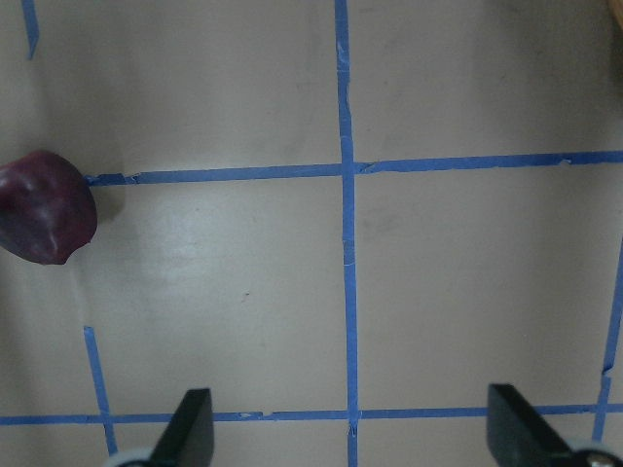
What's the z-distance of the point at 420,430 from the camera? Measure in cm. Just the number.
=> 44.2
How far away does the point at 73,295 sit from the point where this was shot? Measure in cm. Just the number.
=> 41.2
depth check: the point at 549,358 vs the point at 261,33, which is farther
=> point at 549,358
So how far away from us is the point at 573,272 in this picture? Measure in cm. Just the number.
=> 39.3
